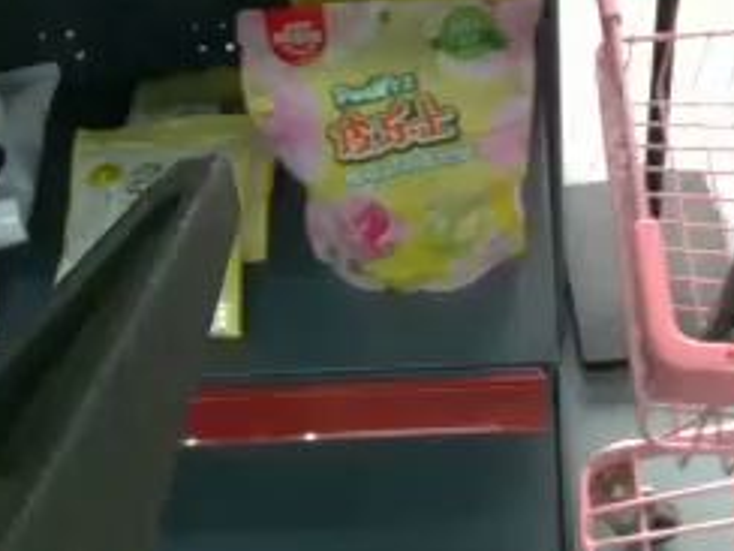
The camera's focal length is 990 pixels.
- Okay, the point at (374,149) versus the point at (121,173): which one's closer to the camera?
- The point at (374,149).
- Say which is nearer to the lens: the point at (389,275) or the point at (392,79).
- The point at (392,79).
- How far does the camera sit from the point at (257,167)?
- Around 72.7cm.
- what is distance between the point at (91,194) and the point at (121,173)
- Around 2.5cm.
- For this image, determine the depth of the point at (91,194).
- Around 72.8cm.
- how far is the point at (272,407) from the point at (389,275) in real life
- Around 11.3cm.
